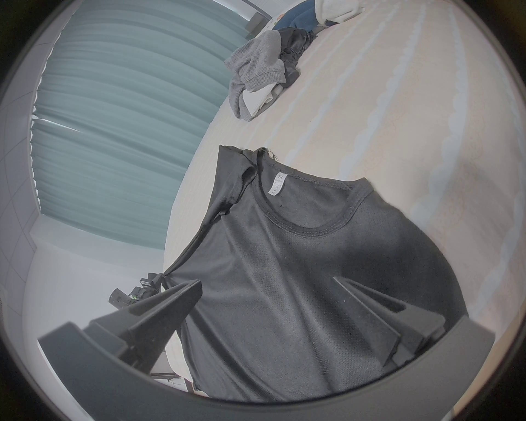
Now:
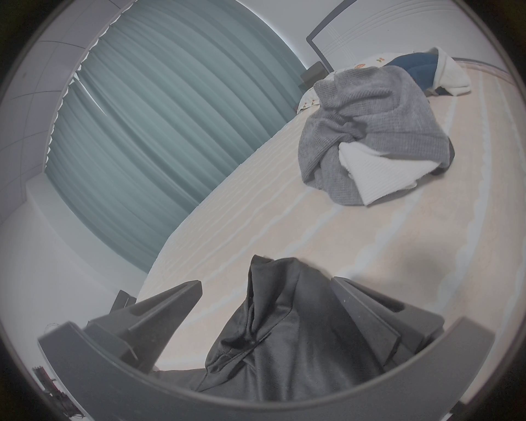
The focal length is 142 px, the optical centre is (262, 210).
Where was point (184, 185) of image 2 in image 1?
[170, 159]
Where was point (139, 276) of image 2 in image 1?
[158, 254]
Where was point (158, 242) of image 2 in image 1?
[166, 218]
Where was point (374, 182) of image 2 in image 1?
[252, 105]
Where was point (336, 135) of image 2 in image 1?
[240, 87]
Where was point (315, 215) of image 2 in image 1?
[240, 131]
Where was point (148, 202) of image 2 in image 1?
[145, 186]
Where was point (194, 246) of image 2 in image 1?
[192, 189]
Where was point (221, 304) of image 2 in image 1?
[209, 194]
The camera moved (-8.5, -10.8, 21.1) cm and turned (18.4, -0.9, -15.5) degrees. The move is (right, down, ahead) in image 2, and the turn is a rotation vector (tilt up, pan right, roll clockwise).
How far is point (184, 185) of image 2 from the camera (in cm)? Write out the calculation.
Match in image 1: (170, 159)
Lens distortion: too large to triangulate
Depth ≈ 130.8 cm
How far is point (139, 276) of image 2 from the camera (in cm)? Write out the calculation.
Match in image 1: (158, 254)
Lens distortion: too large to triangulate
Depth ≈ 166.2 cm
